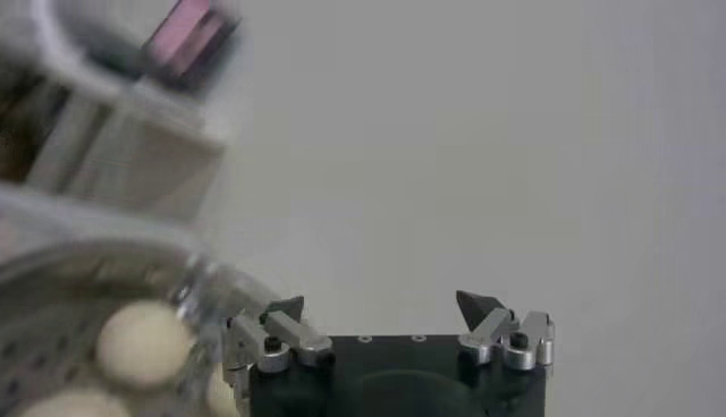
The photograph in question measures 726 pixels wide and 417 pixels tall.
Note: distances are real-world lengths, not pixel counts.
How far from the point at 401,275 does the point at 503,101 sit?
30.8 centimetres

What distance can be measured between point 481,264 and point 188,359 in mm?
377

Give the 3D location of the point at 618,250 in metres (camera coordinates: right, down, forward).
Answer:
(0.299, 0.042, 0.437)

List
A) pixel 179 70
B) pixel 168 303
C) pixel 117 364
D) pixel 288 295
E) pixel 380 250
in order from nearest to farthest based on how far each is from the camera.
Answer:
pixel 117 364, pixel 168 303, pixel 380 250, pixel 288 295, pixel 179 70

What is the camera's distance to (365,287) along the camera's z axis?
23.81 inches

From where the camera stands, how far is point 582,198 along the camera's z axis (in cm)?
47.3

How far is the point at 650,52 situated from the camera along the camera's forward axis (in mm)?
472

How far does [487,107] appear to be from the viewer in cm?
57.6

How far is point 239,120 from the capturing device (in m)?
0.910

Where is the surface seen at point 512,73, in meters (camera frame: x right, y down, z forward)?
(0.224, -0.218, 0.568)

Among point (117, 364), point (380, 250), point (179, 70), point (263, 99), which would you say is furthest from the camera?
point (179, 70)

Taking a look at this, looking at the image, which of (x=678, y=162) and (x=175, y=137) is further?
(x=175, y=137)

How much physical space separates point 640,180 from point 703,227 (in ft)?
0.258

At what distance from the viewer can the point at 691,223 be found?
40.6 cm

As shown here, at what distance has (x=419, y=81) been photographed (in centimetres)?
65.5

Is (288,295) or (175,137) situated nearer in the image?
(288,295)

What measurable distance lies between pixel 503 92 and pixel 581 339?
0.362 metres

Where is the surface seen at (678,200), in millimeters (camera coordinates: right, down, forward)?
(353, -17, 417)

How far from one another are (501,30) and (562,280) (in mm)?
401

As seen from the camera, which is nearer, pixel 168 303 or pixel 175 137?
pixel 168 303

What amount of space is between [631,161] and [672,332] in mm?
200

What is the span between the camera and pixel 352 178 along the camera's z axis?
0.677 meters

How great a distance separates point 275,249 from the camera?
0.731m
